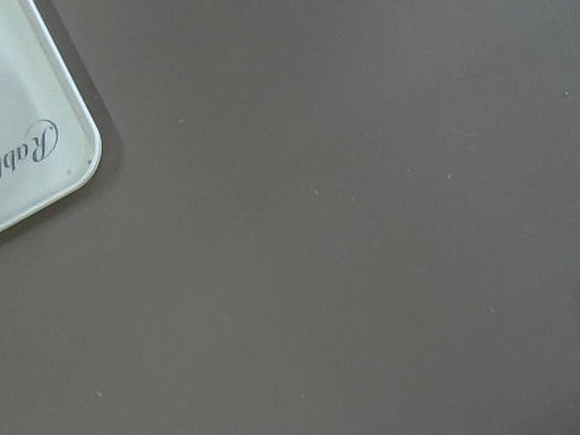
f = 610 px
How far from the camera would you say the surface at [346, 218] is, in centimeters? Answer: Roughly 43.7 centimeters.
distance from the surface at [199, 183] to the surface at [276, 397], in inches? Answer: Roughly 6.4 inches in a straight line.
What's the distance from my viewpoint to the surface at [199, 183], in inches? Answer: That's 17.8 inches.
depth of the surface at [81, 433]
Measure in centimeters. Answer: Depth: 44.6 centimeters.
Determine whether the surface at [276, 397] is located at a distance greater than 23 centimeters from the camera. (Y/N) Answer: Y.
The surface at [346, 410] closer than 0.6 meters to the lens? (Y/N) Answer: Y.
